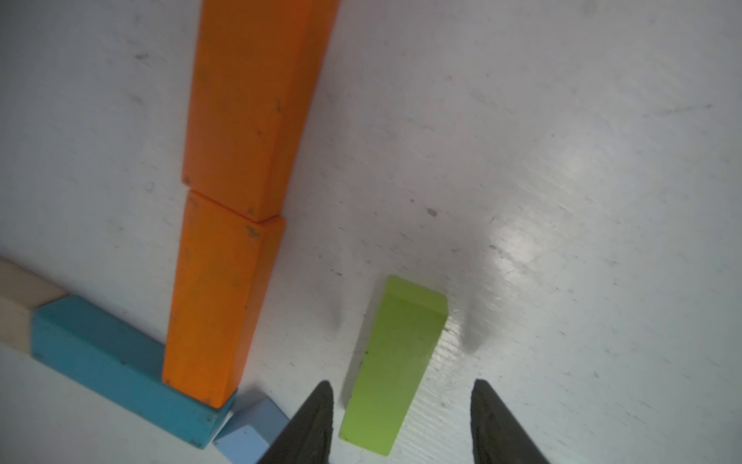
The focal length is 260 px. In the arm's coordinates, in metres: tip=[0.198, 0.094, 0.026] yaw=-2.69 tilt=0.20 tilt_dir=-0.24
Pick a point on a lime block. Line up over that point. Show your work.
Lime block: at (395, 369)
Going straight down, the gripper lands at: (394, 381)
Gap right in the picture ≈ 0.000 m
Gap up in the picture ≈ 0.004 m
Picture right, in the arm's axes = (cos(yaw), sin(yaw)) = (cos(-2.69), sin(-2.69)) = (-0.900, -0.436)
Picture up, in the arm's axes = (-sin(yaw), cos(yaw)) = (0.436, -0.900)
Move = gap right × picture right + gap up × picture up = 0.000 × (-0.900, -0.436) + 0.004 × (0.436, -0.900) = (0.002, -0.004) m
Goal = tip + move = (0.198, 0.094) + (0.002, -0.004) = (0.200, 0.090) m
Distance to move = √(0.002² + (-0.004)²) = 0.004 m
Lined up before moving (within 0.02 m)? 0.004 < 0.02, so yes
